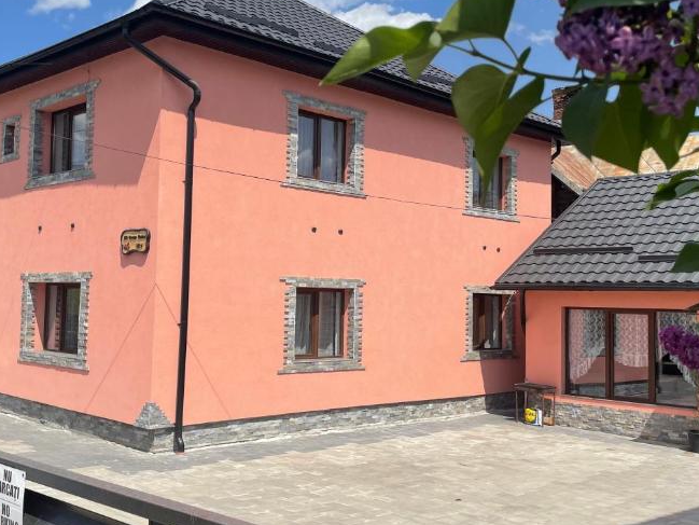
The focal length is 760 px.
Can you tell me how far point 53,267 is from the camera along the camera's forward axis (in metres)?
13.5

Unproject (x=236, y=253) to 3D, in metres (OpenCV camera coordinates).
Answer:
(-1.84, -0.14, 12.34)

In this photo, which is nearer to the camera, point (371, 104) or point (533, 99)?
point (533, 99)

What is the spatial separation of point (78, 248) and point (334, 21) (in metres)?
8.04

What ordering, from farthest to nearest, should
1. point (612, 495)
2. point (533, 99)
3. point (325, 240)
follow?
point (325, 240) → point (612, 495) → point (533, 99)

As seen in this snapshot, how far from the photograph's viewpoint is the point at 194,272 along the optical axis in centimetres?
1178

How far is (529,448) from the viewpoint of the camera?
12.5 meters

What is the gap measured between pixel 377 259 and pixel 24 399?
275 inches

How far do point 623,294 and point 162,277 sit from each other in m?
8.32

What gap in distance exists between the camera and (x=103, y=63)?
12.7 m

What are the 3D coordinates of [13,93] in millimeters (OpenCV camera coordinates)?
(-6617, -3332, 14753)

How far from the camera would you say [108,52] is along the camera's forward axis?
12.5 meters

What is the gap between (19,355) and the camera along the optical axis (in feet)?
45.6

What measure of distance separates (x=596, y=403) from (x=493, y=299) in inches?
143

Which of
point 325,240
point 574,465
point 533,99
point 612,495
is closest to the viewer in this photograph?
point 533,99

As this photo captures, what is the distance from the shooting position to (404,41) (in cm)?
87

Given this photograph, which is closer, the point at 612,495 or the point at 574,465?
the point at 612,495

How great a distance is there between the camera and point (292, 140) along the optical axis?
516 inches

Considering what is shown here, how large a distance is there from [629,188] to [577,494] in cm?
965

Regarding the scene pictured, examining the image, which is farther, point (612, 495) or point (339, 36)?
point (339, 36)

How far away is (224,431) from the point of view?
12.0 meters

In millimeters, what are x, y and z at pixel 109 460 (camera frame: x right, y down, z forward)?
(-3335, 2748, 10464)

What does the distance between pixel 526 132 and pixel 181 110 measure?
8.46m
